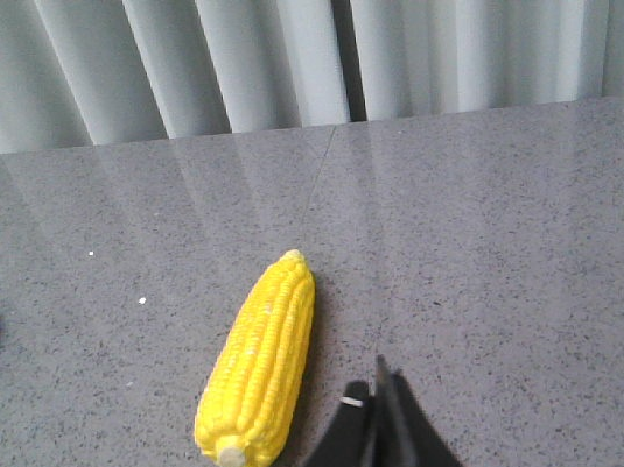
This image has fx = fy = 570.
* **forward fingertip travel left to the corn at (249, 401):** 15 centimetres
* **the corn at (249, 401) left/right from fingers:** left 6 centimetres
